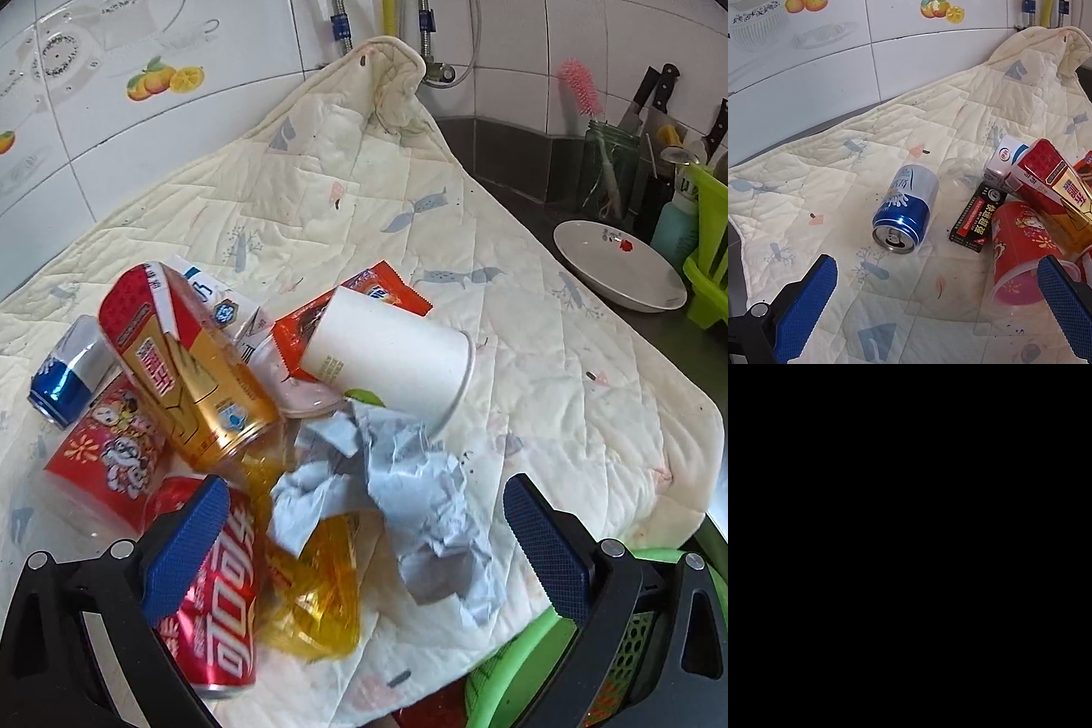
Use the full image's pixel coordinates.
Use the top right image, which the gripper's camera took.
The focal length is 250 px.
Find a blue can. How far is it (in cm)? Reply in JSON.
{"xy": [905, 208], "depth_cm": 28.6}
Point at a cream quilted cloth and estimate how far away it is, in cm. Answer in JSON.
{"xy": [895, 322], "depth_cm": 23.5}
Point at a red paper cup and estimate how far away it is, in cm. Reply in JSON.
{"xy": [1018, 257], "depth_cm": 20.8}
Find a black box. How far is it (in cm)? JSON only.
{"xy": [978, 221], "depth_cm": 31.4}
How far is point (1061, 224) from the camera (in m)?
0.255
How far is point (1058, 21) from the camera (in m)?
0.504
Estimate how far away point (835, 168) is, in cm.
38.2
